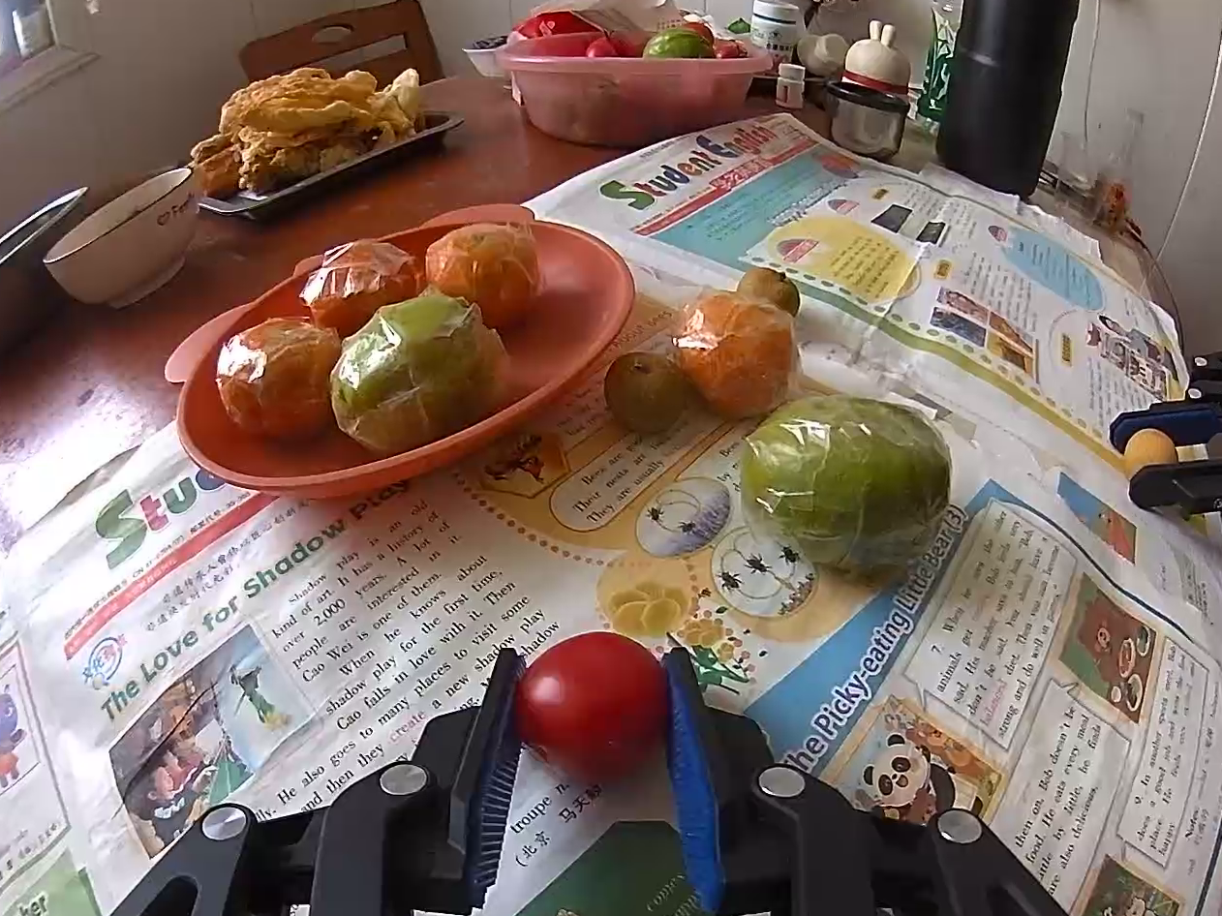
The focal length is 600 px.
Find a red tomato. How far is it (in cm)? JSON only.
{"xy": [592, 702], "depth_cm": 10.3}
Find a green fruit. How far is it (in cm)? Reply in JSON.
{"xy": [850, 479], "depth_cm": 12.1}
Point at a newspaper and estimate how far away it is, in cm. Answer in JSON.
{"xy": [189, 641], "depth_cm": 13.3}
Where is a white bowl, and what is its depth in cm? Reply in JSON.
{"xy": [124, 252], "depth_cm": 23.5}
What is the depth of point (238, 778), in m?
0.112
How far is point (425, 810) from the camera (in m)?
0.075
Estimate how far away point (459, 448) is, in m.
0.148
